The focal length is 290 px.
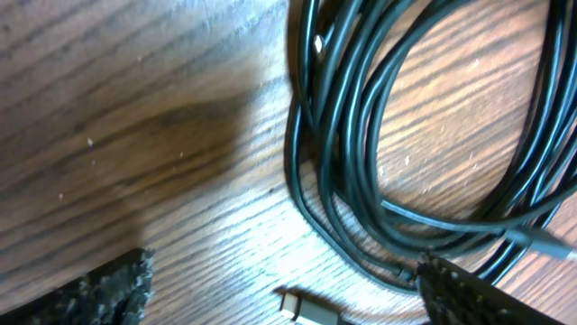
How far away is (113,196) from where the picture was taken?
9.5 cm

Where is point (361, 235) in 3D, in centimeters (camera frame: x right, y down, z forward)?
(3.2, 3.2, 13.0)

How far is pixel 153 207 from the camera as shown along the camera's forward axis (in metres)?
0.100

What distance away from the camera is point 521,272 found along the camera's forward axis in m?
0.176

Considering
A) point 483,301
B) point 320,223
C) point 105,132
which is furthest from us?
point 320,223

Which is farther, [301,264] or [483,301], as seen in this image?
[301,264]

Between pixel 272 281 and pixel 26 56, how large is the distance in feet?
0.363

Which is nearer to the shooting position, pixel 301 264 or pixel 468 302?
pixel 468 302

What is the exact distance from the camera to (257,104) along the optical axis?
99mm

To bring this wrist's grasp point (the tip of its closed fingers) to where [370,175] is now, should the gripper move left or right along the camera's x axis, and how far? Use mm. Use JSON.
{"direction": "right", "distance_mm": 31}

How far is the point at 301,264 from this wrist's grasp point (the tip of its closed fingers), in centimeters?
3.2

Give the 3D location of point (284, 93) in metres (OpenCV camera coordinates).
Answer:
(-0.002, -0.024, 0.101)

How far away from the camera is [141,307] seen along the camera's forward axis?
0.297 ft

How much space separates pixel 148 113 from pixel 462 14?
0.120m

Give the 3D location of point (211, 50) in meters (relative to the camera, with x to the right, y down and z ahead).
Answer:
(-0.024, -0.035, 0.090)

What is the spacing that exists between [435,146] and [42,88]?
14.1 cm

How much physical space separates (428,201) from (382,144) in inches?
1.60

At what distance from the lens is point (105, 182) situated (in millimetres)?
93

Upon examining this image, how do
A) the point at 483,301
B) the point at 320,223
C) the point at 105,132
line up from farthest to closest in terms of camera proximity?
the point at 320,223
the point at 105,132
the point at 483,301

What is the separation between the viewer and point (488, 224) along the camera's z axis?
0.429 feet

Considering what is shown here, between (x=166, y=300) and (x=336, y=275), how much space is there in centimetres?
7.2

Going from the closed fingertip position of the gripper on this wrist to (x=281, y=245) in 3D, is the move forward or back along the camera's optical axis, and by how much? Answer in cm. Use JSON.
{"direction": "forward", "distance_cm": 2.4}

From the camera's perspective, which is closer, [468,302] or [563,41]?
[468,302]

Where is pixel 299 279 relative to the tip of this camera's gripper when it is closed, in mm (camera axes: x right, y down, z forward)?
(5, 17, 32)

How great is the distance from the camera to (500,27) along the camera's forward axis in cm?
11.9

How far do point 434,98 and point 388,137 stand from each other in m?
0.025

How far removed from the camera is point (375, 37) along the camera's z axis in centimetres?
9.2
